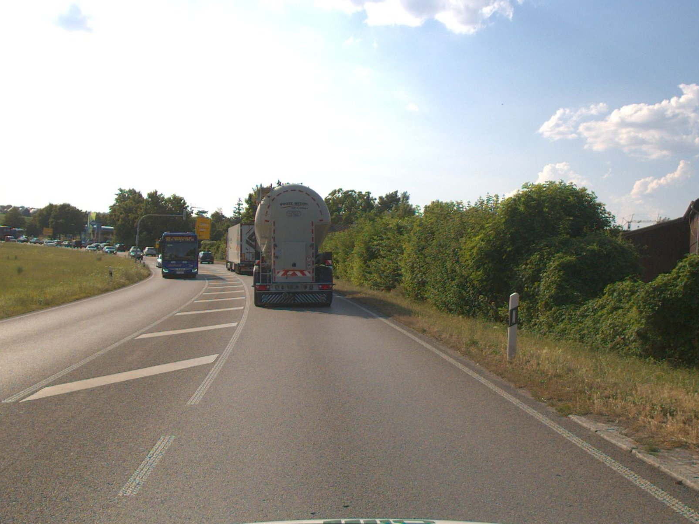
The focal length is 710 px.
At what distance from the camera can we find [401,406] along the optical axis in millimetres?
7508

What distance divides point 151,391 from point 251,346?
437cm

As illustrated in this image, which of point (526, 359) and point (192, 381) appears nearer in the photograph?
point (192, 381)

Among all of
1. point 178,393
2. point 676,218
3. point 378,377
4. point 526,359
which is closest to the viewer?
point 178,393

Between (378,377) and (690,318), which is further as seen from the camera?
(690,318)

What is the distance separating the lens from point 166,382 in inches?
342

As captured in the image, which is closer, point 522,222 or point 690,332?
point 690,332

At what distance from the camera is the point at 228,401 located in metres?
7.55

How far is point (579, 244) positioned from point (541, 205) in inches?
65.6

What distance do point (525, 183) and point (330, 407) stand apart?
12157 mm

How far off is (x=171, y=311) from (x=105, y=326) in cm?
418

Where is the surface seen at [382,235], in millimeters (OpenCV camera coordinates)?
(1588, -1222, 33442)

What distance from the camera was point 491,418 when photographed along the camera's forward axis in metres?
6.99

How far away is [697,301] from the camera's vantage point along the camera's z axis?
11.0 metres

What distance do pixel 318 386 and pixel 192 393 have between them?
1.49m

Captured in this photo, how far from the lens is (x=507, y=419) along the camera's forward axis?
697 cm

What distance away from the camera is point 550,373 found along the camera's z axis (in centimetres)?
917

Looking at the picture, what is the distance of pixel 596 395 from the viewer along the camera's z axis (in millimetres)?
7682

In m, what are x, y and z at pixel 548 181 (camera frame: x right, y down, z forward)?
(5.36, -2.07, 19.01)

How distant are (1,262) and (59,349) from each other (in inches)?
1747

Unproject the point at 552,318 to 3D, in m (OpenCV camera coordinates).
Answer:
(4.38, 1.18, 15.28)

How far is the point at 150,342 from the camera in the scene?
1283cm

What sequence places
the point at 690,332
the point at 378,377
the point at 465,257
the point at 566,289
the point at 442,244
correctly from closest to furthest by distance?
the point at 378,377 → the point at 690,332 → the point at 566,289 → the point at 465,257 → the point at 442,244
